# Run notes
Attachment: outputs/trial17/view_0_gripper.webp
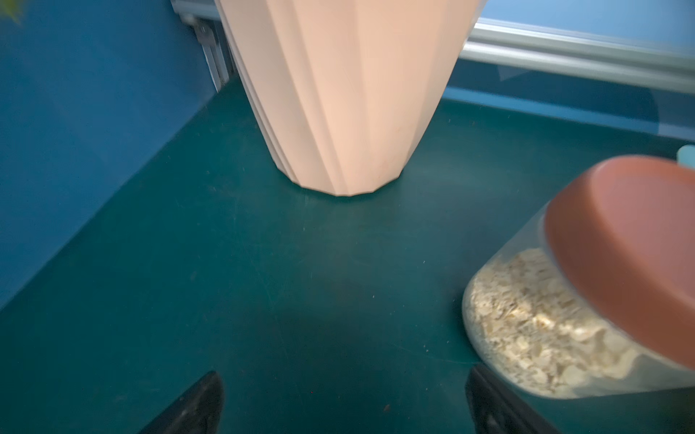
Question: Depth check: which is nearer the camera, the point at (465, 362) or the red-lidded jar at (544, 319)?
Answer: The red-lidded jar at (544, 319)

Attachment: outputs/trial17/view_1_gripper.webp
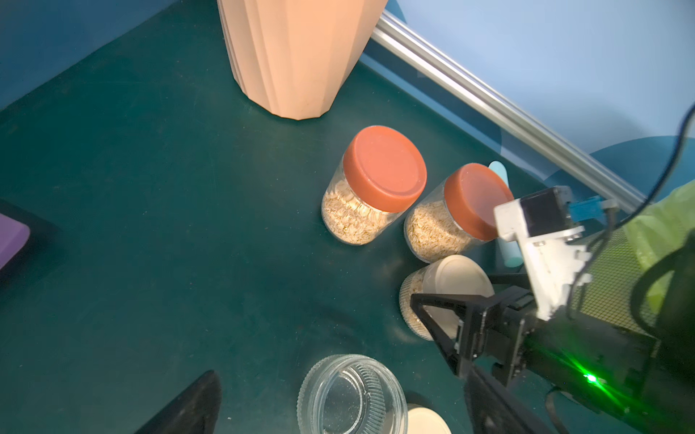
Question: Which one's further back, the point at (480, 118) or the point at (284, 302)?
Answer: The point at (480, 118)

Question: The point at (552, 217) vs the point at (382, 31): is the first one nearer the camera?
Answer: Yes

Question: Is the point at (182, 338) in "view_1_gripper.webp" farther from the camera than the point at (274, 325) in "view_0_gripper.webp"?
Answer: Yes

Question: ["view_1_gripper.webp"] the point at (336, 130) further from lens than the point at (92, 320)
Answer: Yes

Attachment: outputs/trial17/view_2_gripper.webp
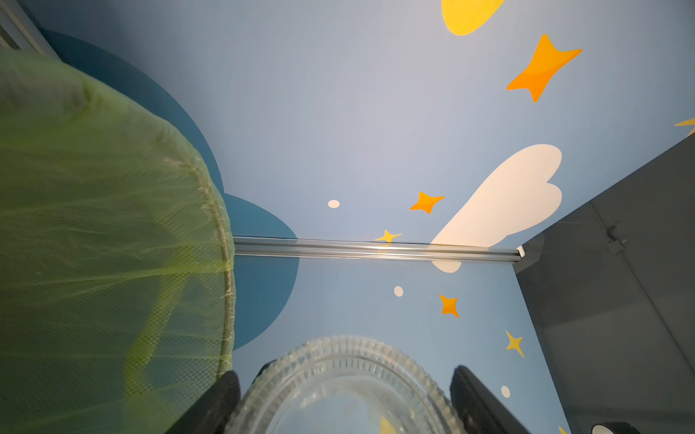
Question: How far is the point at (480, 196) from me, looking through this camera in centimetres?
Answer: 49.0 centimeters

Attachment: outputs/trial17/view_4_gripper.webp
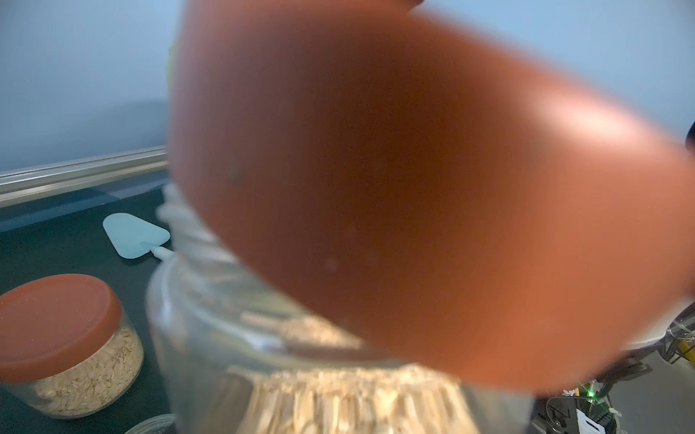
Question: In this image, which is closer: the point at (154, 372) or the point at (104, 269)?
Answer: The point at (154, 372)

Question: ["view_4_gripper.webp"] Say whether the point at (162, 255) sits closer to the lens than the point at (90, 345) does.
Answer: No

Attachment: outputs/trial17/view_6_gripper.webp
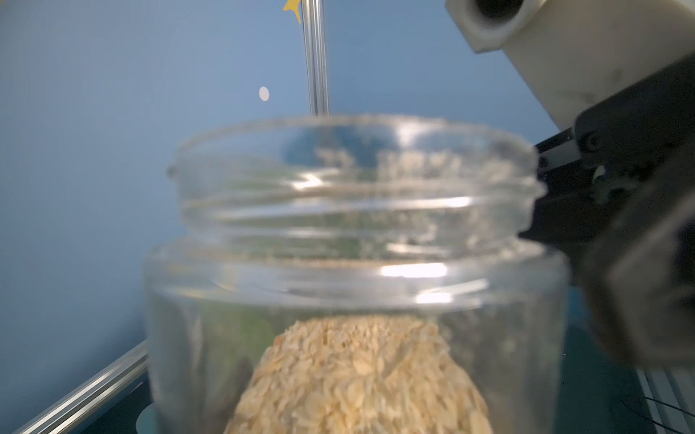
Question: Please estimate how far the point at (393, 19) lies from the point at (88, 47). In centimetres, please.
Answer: 46.6 centimeters

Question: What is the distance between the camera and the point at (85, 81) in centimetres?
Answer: 28.0 centimeters

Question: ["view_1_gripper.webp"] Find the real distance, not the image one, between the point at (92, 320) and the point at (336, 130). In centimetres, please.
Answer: 33.3 centimeters

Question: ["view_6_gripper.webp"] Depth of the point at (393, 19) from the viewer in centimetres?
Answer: 46.4 centimeters

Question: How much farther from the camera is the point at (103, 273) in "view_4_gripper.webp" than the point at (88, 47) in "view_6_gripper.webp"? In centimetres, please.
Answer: 5.2 centimeters

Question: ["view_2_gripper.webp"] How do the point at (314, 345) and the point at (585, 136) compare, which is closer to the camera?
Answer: The point at (314, 345)

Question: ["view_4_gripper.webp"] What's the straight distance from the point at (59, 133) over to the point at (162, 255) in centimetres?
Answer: 21.0 centimeters

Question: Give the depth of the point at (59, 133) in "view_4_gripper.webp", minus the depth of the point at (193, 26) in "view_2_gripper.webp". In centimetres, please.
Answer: 9.1 centimeters

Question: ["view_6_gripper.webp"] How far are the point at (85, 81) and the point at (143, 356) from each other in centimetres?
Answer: 35.8 centimeters

